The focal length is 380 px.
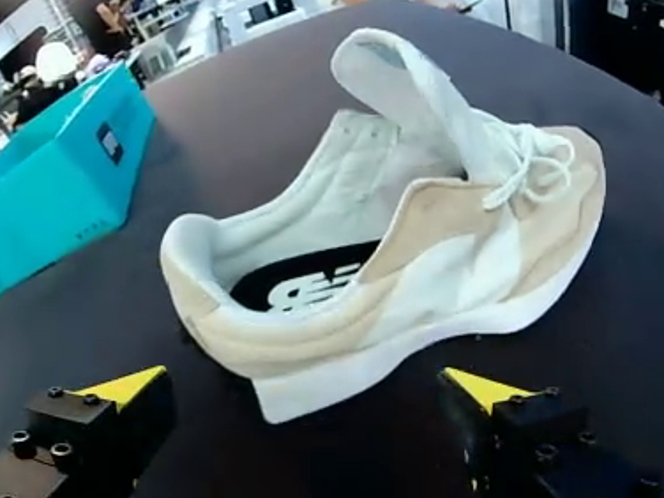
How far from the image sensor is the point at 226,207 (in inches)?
14.35

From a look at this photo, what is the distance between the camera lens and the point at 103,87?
43.8cm

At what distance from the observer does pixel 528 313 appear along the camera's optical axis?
189mm

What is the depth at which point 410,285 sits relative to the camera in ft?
0.49

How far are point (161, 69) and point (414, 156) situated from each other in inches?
101.13

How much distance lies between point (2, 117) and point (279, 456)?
9.517 ft

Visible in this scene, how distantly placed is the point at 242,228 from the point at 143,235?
0.777 ft

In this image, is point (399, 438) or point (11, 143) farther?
point (11, 143)

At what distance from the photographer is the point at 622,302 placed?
7.32 inches

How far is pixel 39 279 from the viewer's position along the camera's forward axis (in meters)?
0.38

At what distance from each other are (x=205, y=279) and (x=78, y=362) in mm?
233

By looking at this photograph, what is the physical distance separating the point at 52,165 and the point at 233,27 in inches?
72.35

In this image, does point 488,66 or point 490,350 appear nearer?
point 490,350

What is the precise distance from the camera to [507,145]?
0.16 meters

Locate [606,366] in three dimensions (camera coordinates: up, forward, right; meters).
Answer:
(-0.069, 0.166, 0.161)

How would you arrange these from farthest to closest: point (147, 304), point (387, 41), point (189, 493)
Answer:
point (147, 304) > point (189, 493) > point (387, 41)

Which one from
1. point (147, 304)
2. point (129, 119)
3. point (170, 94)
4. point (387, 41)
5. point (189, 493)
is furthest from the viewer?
point (170, 94)

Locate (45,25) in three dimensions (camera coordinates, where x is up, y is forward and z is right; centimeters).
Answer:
(369.9, 398.3, -471.8)

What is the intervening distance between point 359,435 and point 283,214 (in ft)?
0.43

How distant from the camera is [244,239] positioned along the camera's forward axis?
19.7cm

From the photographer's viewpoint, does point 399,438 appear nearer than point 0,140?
Yes

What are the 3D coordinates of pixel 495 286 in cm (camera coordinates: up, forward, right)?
(-2.0, 17.5, 8.2)

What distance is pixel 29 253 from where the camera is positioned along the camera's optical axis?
1.227 ft
